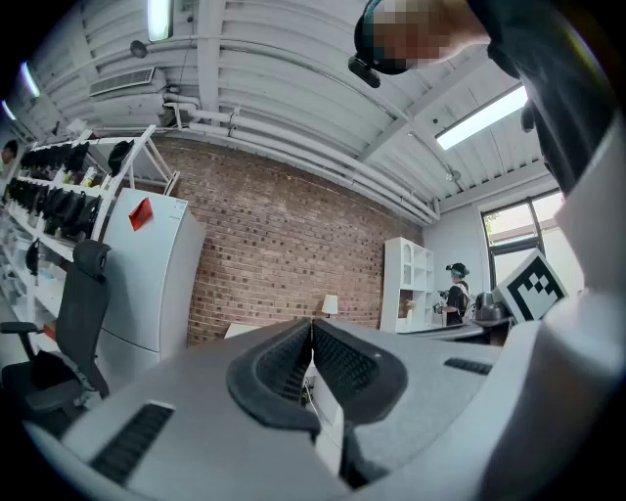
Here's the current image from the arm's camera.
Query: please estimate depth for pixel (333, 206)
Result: ~178.0 centimetres.
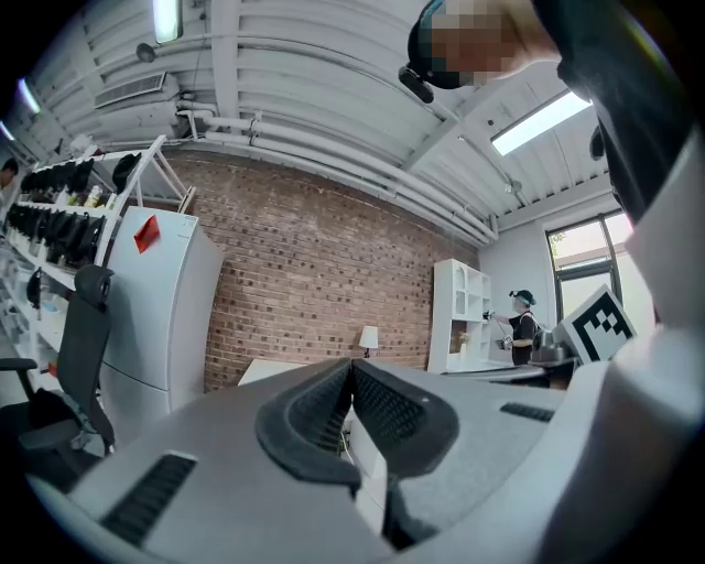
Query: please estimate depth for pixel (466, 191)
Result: ~186.1 centimetres.
